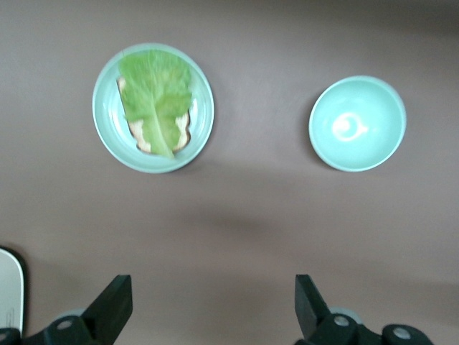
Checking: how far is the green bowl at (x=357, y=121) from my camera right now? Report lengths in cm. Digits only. 43.8
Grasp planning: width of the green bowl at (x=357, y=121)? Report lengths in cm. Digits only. 13.6
